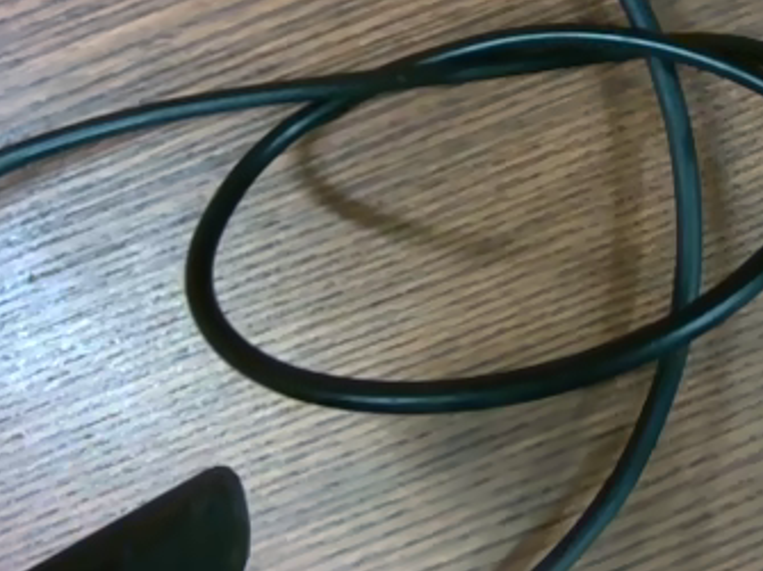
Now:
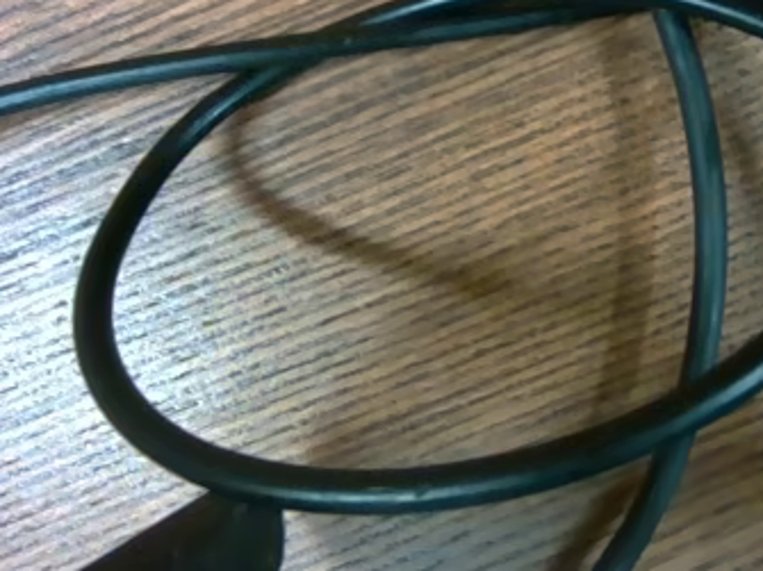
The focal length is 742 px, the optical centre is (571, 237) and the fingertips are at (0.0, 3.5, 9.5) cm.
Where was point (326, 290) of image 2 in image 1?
[376, 278]
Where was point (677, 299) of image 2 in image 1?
[661, 290]
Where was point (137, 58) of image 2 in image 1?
[226, 89]
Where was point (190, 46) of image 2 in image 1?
[270, 79]
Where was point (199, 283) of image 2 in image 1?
[272, 270]
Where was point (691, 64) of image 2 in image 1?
[675, 100]
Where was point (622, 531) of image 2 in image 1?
[614, 476]
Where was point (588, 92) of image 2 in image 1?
[592, 121]
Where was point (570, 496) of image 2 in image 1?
[572, 449]
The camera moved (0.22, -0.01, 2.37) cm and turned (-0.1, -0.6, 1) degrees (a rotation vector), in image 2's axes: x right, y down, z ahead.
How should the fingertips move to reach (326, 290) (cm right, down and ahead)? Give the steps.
In image 1: (376, 278)
Lens distortion: small
Corrected for the turn = (376, 278) rotated by (0.1, 0.6, -1) degrees = (385, 280)
Parallax in x = 385 − 326 = 59 px
Pixels from centre = 385 − 571 = -186 px
Depth = (focal length × move right − pixels from centre × move ahead) / parallax = (742 × 0.22 − (-186) × 2.37) / 59 = (163.24 − (-440.82)) / 59 = 604.06 / 59 = 10.2 cm
Right of the camera = (x − centre x) × depth / focal length = (326 − 571) × 10.2 / 742 = -3.4 cm
Down from the camera = (y − centre y) × depth / focal length = (290 − 237) × 10.2 / 742 = 0.7 cm
From the fingertips = (right, down, depth) − fingertips = (-3.4, 0.7, 10.2) − (0.0, 3.5, 9.5) = (-3.4, -2.8, 0.7) cm
Would the fingertips close on that exact spot? no
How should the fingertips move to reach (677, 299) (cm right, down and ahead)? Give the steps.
In image 1: (661, 290)
Lens distortion: small
Corrected for the turn = (661, 290) rotated by (0.1, 0.6, -1) degrees = (670, 287)
Parallax in y = 287 − 299 = -12 px
Pixels from centre = 287 − 237 = 50 px
Depth = (focal length × move down − pixels from centre × move ahead) / parallax = (742 × (-0.01) − 50 × 2.37) / (-12) = (-7.42 − 118.5) / (-12) = -125.92 / (-12) = 10.5 cm
Right of the camera = (x − centre x) × depth / focal length = (677 − 571) × 10.5 / 742 = 1.5 cm
Down from the camera = (y − centre y) × depth / focal length = (299 − 237) × 10.5 / 742 = 0.9 cm
From the fingertips = (right, down, depth) − fingertips = (1.5, 0.9, 10.5) − (0.0, 3.5, 9.5) = (1.5, -2.6, 1.0) cm
Would the fingertips close on that exact spot? no
